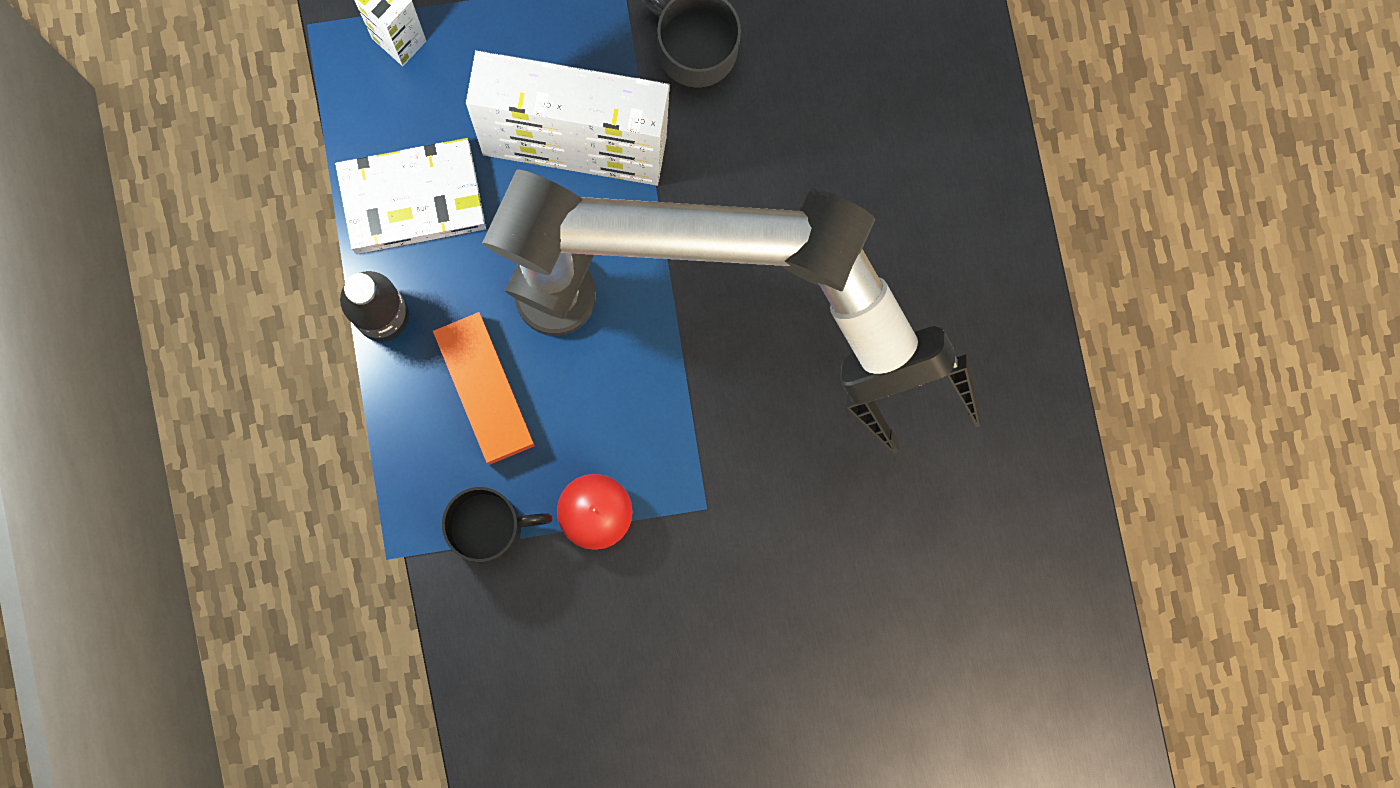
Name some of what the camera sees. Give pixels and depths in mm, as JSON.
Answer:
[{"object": "box", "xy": [410, 196], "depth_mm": 2852}, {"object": "bottle", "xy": [374, 306], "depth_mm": 2706}]

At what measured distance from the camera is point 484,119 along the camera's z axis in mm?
2682

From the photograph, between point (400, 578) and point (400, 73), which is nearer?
point (400, 73)

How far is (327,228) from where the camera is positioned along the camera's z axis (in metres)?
3.60

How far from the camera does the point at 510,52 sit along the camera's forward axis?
2913 millimetres

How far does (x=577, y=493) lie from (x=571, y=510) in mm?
19

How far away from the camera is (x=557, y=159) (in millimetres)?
2846

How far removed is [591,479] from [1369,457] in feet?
4.30

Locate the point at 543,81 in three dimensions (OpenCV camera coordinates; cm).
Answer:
(-15.6, -31.2, 261.5)

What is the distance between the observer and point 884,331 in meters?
2.46

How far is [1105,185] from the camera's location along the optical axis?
3.64m

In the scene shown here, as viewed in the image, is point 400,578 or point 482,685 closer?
point 482,685

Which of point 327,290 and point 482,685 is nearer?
point 482,685

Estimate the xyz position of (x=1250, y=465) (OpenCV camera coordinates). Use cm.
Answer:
(75.9, 9.9, 360.7)

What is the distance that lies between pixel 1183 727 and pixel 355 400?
1.22m

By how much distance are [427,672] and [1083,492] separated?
2.452 ft

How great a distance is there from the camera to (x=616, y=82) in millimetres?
2616

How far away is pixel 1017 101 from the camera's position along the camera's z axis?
2.92m
